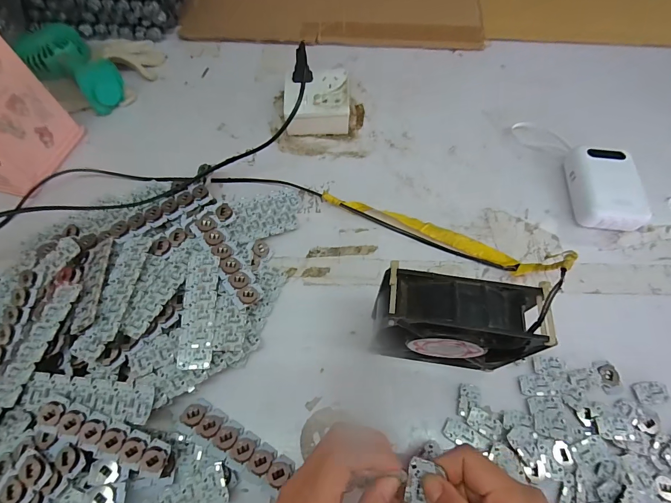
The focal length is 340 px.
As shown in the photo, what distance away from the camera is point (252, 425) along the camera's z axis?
0.310 m

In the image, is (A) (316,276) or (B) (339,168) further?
(B) (339,168)

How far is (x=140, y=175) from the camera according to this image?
1.436 ft

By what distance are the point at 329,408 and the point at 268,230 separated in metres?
0.200

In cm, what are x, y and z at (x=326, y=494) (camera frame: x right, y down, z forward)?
(-0.6, 14.6, 20.5)

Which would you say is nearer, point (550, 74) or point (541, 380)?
point (541, 380)

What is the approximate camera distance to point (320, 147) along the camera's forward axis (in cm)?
47.2

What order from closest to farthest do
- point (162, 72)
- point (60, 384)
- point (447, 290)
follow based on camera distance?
point (447, 290), point (60, 384), point (162, 72)

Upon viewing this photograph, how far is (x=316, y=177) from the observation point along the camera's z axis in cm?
44.6

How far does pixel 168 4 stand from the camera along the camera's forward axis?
55.9cm

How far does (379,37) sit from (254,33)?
0.216 m

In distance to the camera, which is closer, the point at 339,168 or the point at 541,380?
the point at 541,380

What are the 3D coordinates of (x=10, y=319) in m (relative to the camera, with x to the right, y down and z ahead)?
(-0.308, 0.064, 0.323)

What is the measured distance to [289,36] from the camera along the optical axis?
23.19 inches

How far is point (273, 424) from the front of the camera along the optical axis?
12.27 inches

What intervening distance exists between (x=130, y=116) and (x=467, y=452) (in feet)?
1.909

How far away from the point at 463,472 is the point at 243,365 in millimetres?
206

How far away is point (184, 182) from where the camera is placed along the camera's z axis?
0.406 meters

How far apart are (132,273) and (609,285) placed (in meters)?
0.494

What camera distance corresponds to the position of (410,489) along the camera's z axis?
23.6 centimetres

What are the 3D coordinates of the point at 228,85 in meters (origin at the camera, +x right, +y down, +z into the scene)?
(-0.167, -0.259, 0.534)

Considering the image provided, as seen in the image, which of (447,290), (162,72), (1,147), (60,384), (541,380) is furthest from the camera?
(162,72)

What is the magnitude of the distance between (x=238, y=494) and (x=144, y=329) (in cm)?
16.4
